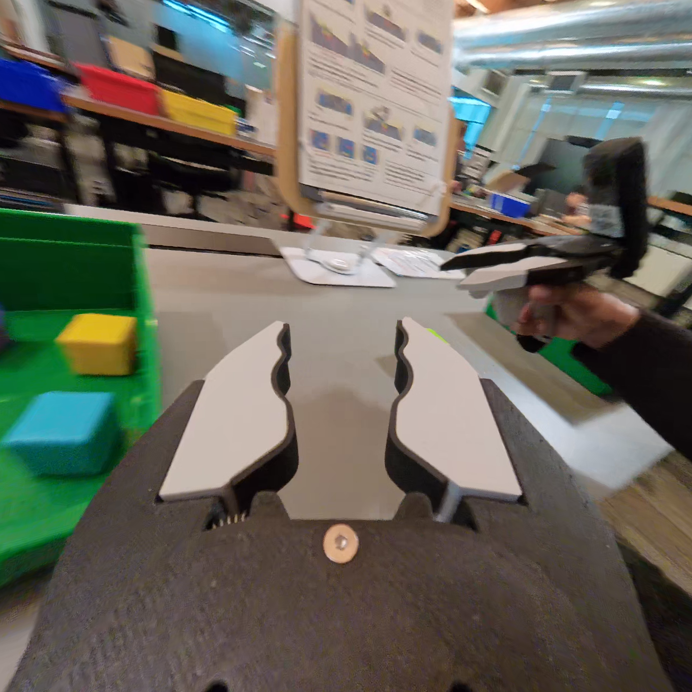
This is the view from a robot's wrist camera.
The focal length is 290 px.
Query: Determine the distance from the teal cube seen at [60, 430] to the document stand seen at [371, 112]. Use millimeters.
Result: 549
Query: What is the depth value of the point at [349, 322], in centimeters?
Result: 46.8
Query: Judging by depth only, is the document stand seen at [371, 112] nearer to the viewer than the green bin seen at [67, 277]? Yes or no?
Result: No
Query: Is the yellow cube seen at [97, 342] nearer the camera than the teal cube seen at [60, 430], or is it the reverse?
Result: teal cube
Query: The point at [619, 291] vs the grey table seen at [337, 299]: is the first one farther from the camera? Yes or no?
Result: Yes
